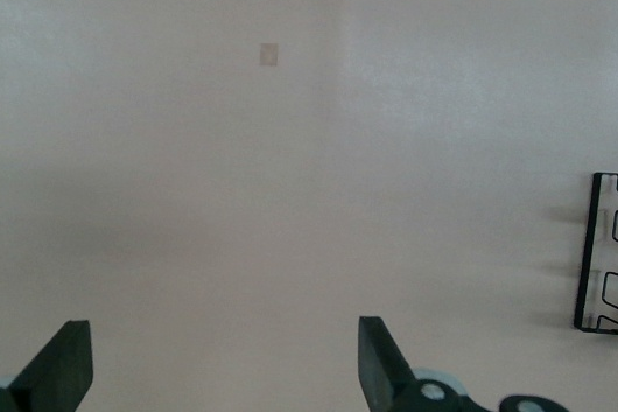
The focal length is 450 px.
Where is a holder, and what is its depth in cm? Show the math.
Pixel: (601, 256)
Opposite edges: (599, 173), (599, 333)
Size in pixels = 333 - 173 = 160 px
Real size ≈ 22.9 cm
Depth = focal length * real size / size in pixels = 450 * 22.9 / 160 = 64.4 cm
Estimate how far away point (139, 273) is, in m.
0.631
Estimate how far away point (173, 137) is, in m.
0.617
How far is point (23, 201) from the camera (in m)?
0.622
